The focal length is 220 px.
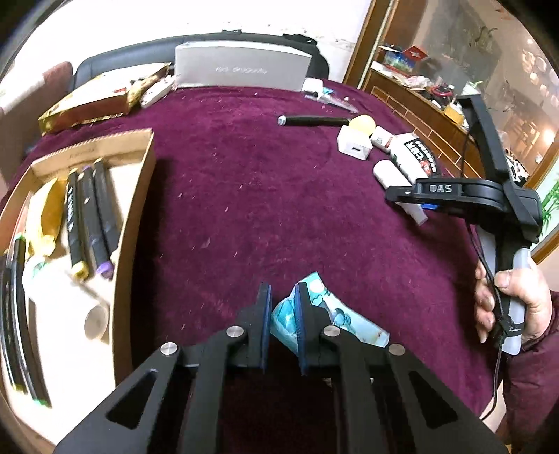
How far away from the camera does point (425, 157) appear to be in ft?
0.94

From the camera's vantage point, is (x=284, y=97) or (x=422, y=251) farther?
(x=284, y=97)

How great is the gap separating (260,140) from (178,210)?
5.73 inches

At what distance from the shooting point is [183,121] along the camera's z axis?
25.6 centimetres

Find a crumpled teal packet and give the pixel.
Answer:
(345, 318)

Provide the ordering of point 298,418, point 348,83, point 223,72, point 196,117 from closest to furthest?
point 298,418 → point 196,117 → point 223,72 → point 348,83

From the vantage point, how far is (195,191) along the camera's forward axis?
0.18 meters

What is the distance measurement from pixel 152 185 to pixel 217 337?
0.556ft

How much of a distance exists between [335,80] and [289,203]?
5.996 feet

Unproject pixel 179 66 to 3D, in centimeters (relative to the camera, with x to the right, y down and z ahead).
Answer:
(-20.2, -34.0, 29.1)

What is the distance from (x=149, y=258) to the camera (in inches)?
5.41

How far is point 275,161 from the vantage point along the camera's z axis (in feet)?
0.77

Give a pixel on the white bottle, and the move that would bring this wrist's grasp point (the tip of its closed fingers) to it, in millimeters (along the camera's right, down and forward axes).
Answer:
(388,172), offset (136, -115, 107)

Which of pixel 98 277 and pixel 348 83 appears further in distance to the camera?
pixel 348 83

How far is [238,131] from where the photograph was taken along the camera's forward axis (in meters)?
0.26

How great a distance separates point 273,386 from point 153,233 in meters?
0.14

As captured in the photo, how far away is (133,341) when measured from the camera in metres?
0.10

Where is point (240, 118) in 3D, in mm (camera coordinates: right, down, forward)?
(-60, -175, 282)

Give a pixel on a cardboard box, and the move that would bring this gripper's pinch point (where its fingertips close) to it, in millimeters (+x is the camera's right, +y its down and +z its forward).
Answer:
(136, 223), offset (-110, -44, 6)

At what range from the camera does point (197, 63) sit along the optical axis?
0.30 metres
